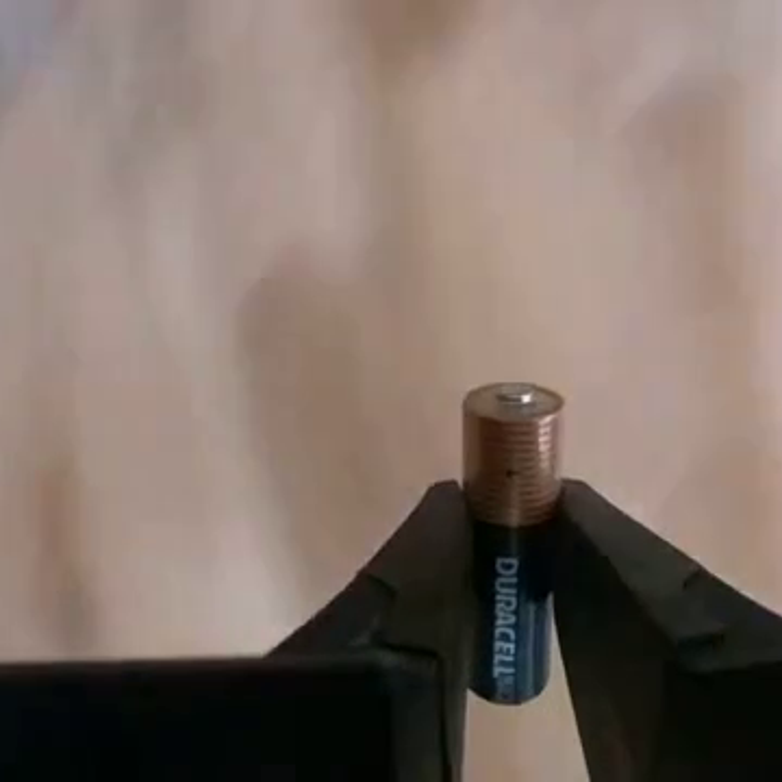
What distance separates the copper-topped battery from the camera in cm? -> 8.8
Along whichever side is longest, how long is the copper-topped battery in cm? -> 1.8
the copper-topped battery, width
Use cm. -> 1.2
